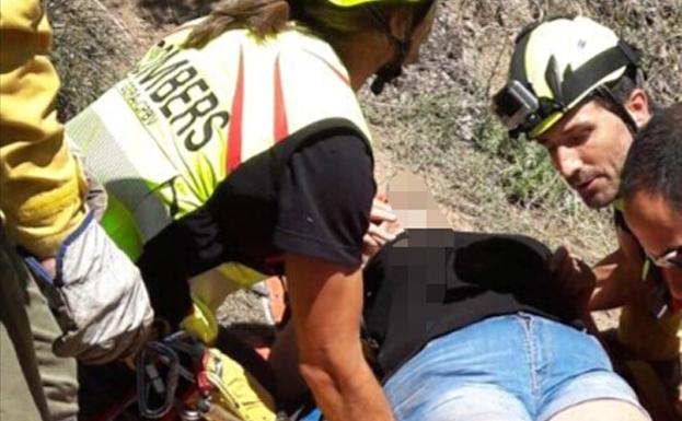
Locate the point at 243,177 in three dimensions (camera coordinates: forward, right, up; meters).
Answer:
(3.28, -0.22, 0.07)

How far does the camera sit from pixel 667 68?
714 cm

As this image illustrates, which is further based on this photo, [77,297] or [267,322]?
[267,322]

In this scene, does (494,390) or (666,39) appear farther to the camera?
(666,39)

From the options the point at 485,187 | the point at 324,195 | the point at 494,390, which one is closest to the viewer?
the point at 324,195

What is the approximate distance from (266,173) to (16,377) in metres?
0.99

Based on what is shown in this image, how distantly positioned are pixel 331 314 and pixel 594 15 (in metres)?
4.33

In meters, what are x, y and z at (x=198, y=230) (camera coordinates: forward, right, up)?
(3.40, -0.33, -0.05)

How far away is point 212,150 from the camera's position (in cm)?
333

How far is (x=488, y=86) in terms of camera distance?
6.60 meters

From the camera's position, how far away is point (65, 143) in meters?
2.56

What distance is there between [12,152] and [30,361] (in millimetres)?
344

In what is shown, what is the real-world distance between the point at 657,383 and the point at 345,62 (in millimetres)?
1642

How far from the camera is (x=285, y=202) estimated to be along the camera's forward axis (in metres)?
3.20

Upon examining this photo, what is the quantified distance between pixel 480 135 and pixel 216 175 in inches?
122

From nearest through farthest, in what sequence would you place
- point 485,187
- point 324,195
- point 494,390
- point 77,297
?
point 77,297, point 324,195, point 494,390, point 485,187

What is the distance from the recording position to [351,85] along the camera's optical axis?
136 inches

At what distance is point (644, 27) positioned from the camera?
7.27 metres

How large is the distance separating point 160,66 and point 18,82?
117 centimetres

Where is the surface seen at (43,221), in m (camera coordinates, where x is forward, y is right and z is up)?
(2.53, -0.51, -0.02)

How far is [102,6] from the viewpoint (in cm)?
636

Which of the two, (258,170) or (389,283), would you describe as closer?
(258,170)

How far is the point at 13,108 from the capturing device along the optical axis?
7.74 feet
